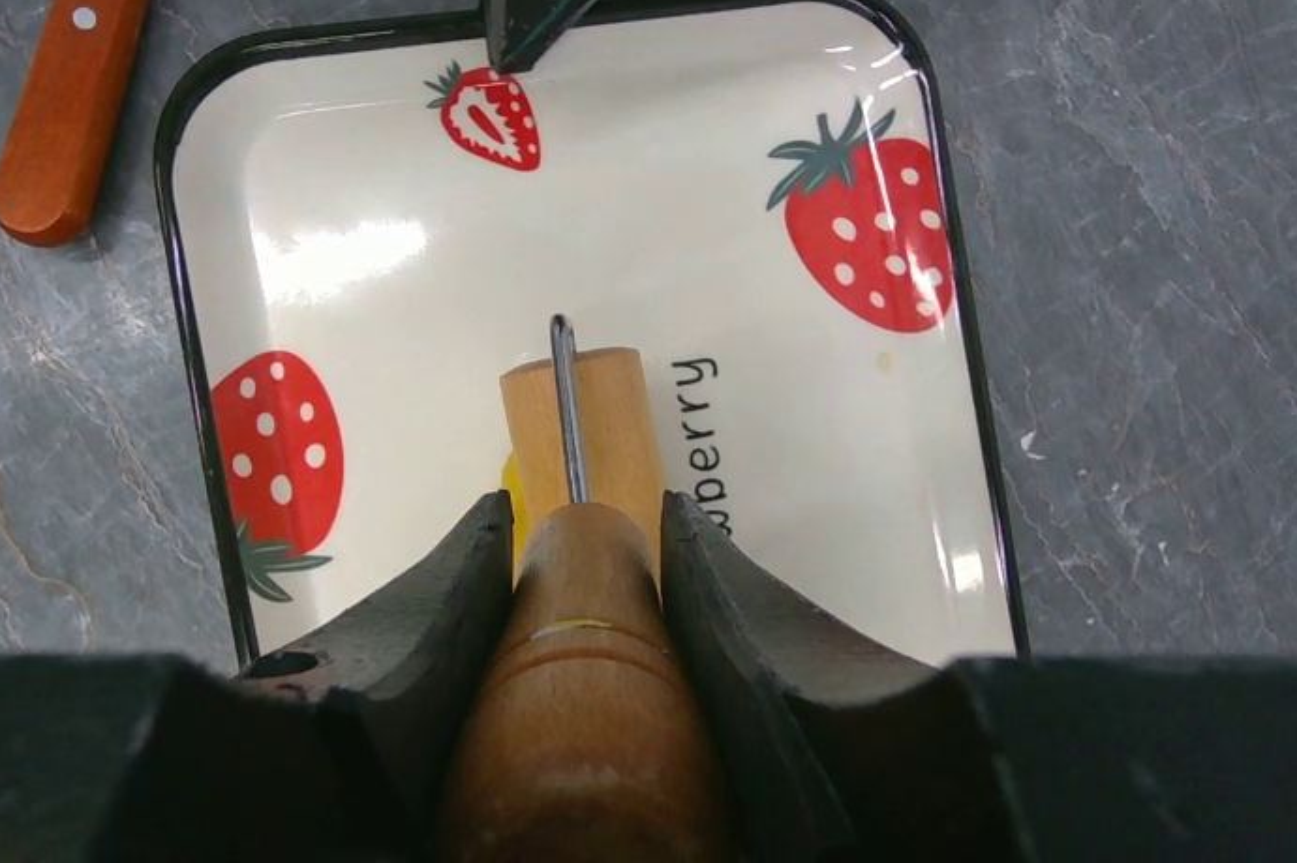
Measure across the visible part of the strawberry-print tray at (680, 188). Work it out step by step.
Actual span ≈ 26.6 cm
Edge pixels: (195, 388), (972, 311)
Span in the image = √((972 − 195)² + (388 − 311)²) = 781 px
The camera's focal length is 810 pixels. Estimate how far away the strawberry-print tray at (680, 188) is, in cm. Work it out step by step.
Distance from the camera = focal length × actual span ÷ span in the image = 810 × 26.6 ÷ 781 = 27.6 cm
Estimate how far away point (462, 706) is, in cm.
7.8
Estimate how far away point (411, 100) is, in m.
0.274
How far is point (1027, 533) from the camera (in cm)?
31.1
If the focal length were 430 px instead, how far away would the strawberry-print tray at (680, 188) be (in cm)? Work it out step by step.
Distance from the camera = focal length × actual span ÷ span in the image = 430 × 26.6 ÷ 781 = 14.6 cm
